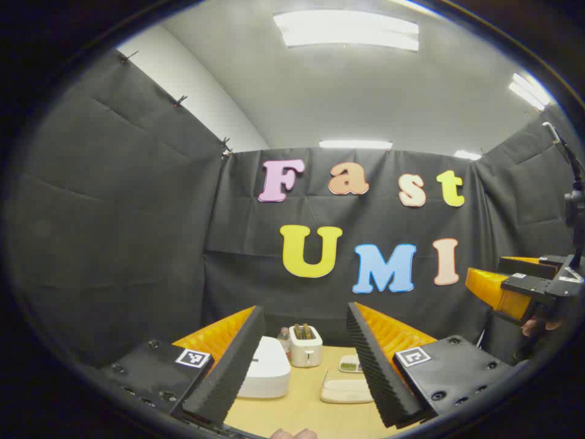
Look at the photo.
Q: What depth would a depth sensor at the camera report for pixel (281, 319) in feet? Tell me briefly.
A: The z-distance from the camera to pixel (281, 319) is 3.3 ft.
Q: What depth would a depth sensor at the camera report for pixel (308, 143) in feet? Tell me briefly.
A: The z-distance from the camera to pixel (308, 143) is 10.8 ft.
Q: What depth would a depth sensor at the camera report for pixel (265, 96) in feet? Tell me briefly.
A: The z-distance from the camera to pixel (265, 96) is 7.6 ft.
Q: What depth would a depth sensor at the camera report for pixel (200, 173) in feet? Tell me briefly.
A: The z-distance from the camera to pixel (200, 173) is 4.0 ft.
